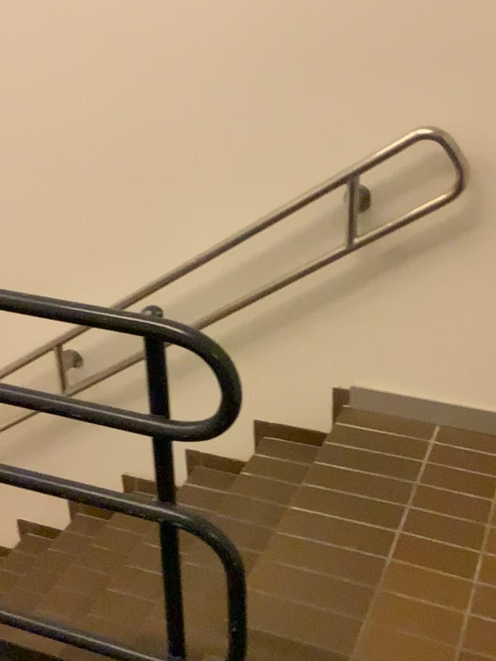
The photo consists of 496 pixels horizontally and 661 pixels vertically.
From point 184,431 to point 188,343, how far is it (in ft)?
0.61

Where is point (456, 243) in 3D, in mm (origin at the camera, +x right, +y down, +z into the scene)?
(566, -236, 2290)

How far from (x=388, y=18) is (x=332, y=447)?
1198 mm

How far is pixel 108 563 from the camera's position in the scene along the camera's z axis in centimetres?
289

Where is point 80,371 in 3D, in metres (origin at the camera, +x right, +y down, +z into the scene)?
(-0.56, 0.14, 2.87)

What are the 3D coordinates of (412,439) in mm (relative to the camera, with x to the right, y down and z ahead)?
(489, 324, 2499)

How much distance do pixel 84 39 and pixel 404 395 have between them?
1406 millimetres

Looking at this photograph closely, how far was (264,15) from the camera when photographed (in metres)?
2.21

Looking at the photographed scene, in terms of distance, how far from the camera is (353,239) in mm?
2406

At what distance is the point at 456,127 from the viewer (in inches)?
84.6

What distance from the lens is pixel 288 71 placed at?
2253mm

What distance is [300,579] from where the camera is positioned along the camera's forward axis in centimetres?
201

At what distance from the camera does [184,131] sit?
2.45 m

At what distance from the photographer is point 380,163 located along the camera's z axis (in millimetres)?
2269

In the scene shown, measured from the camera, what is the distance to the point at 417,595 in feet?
6.38

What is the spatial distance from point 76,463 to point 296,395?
1035 mm

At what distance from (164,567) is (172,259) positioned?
130cm
